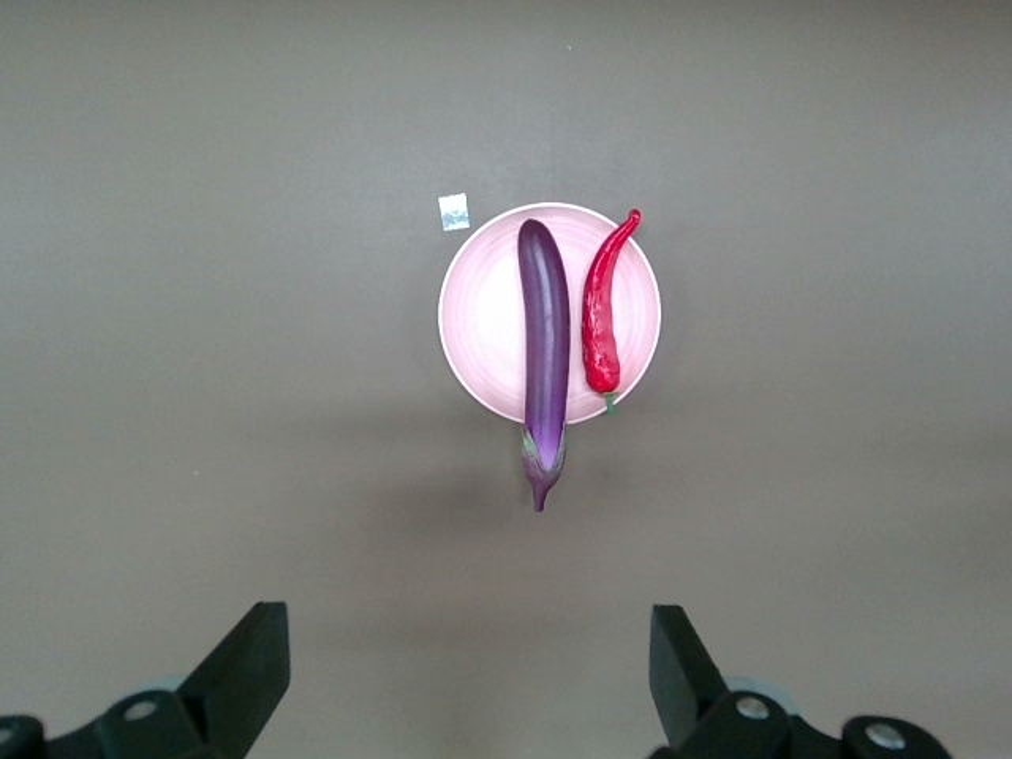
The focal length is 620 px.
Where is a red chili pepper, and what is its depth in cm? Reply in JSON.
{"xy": [603, 367], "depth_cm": 54.2}
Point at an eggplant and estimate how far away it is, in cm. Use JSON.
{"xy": [543, 275], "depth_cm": 51.7}
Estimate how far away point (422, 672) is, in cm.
62.9
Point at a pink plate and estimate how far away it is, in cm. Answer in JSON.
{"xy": [479, 299], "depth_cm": 55.7}
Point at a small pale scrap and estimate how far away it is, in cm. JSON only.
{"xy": [451, 204], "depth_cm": 55.2}
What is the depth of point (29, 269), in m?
0.552
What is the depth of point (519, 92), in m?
0.537
